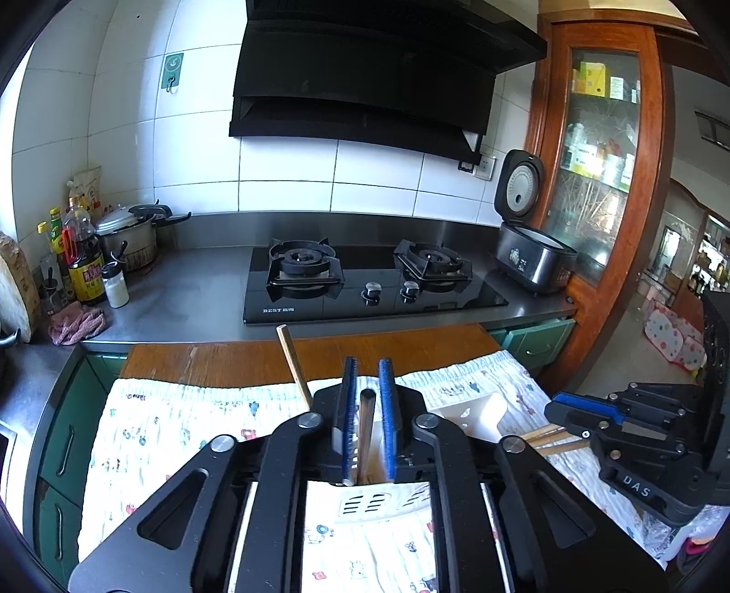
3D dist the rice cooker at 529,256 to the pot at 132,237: 1.276 m
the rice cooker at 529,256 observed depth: 0.856 m
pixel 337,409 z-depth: 0.083 m
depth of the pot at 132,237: 0.597 m
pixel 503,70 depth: 0.697 m
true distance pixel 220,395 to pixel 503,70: 1.262 m
